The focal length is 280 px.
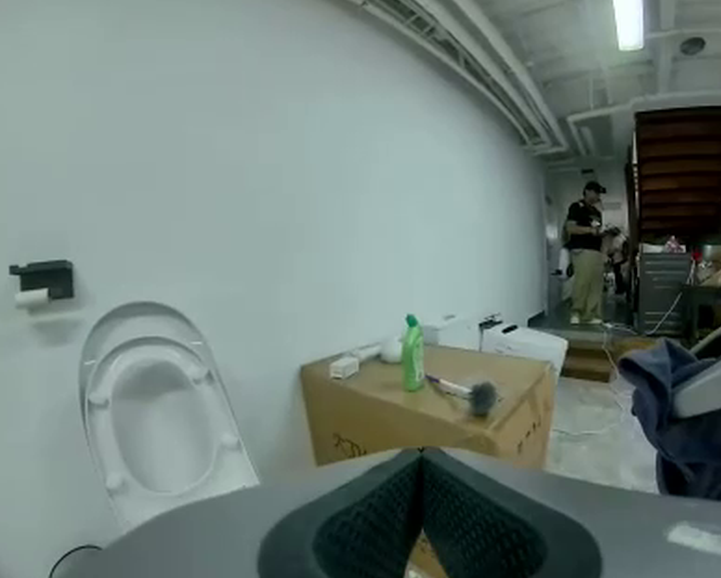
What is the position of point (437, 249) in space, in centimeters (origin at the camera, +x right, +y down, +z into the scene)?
(47.2, -24.9, 168.9)

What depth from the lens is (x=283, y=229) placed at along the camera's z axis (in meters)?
1.08

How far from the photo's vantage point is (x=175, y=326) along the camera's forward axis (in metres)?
0.67

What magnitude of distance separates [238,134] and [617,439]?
231.5 centimetres

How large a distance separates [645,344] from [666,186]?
2238mm

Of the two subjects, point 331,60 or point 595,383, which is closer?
point 331,60

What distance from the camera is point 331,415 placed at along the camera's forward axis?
0.97 meters

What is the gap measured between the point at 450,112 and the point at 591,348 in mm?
2485

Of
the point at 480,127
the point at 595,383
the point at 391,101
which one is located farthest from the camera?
the point at 480,127

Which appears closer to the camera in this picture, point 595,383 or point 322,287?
point 322,287

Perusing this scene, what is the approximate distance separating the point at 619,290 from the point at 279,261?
4.51 metres

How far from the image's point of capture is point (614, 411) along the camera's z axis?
4.155ft

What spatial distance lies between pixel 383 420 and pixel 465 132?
2.16 meters

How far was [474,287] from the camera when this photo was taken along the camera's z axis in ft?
6.48

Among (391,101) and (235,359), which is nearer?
(235,359)

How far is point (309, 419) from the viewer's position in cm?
110.5

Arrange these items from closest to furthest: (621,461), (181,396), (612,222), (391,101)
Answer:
(181,396) < (621,461) < (391,101) < (612,222)

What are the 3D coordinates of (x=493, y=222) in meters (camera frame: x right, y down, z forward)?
(1.121, -0.598, 2.205)

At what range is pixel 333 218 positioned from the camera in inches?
48.10

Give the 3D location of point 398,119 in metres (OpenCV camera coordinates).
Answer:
(0.186, -0.983, 1.497)

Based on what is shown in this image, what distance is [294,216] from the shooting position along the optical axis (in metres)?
1.10

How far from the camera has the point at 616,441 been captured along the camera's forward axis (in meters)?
1.00

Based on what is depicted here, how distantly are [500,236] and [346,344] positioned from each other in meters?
1.83
